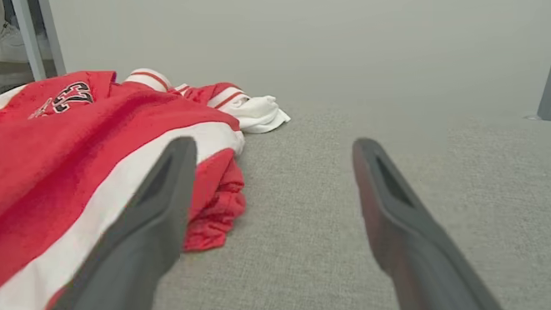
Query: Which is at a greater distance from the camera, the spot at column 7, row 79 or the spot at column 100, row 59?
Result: That's the spot at column 7, row 79.
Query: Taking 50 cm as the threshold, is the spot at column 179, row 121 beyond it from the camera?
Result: nope
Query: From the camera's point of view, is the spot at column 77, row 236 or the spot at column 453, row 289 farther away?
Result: That would be the spot at column 77, row 236.
